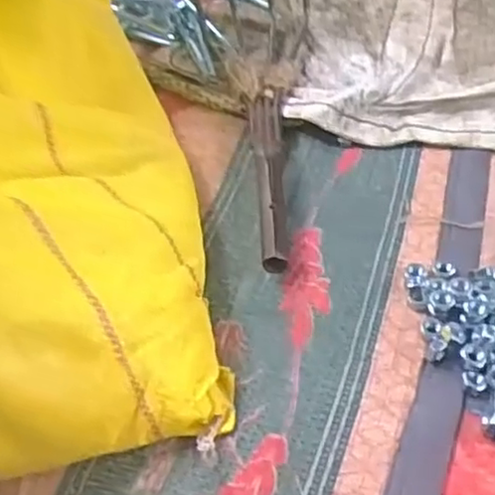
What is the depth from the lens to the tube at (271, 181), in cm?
48.6
